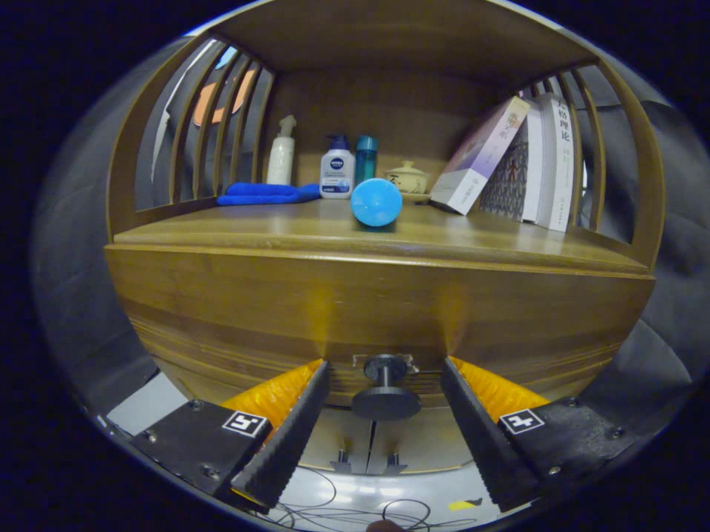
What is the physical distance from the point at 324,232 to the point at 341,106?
16.49 inches

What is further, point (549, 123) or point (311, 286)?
point (549, 123)

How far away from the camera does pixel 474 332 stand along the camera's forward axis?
0.383 ft

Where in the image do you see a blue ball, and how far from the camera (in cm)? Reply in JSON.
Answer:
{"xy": [377, 201], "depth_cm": 12.8}

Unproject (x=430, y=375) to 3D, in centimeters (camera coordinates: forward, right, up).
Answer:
(13.5, 4.7, -8.3)

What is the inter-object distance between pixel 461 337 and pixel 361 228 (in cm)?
9.2

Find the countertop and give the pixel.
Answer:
(498, 240)

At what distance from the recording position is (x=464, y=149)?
1.021ft

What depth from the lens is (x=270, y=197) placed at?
0.31 m

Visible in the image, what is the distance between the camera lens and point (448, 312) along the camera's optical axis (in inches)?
4.43

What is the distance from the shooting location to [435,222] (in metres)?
0.18

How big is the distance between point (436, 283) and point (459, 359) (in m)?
0.06

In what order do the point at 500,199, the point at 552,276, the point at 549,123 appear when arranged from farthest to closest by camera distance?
the point at 500,199, the point at 549,123, the point at 552,276

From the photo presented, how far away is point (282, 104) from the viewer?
1.208 ft

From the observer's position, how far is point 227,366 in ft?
0.50

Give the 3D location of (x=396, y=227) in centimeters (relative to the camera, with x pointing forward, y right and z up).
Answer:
(14.5, 2.6, 2.7)

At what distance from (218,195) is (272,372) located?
1.031 feet

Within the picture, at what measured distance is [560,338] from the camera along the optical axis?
0.12 metres

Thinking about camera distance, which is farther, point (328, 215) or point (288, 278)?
point (328, 215)
